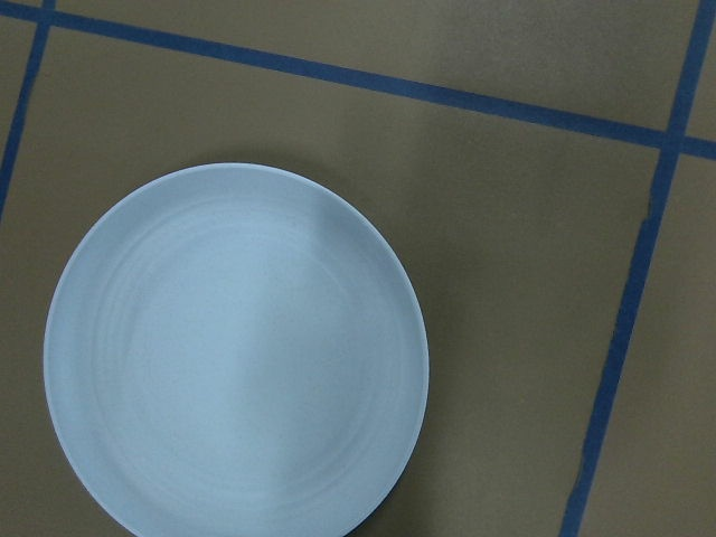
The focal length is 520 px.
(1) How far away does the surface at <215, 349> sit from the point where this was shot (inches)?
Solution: approximately 12.4 in
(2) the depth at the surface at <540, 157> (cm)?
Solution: approximately 29.7 cm
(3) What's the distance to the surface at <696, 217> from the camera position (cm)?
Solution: approximately 28.6 cm
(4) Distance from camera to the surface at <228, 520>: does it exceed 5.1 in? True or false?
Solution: true
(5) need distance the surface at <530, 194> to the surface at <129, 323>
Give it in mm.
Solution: approximately 253 mm
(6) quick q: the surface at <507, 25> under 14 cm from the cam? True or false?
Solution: false
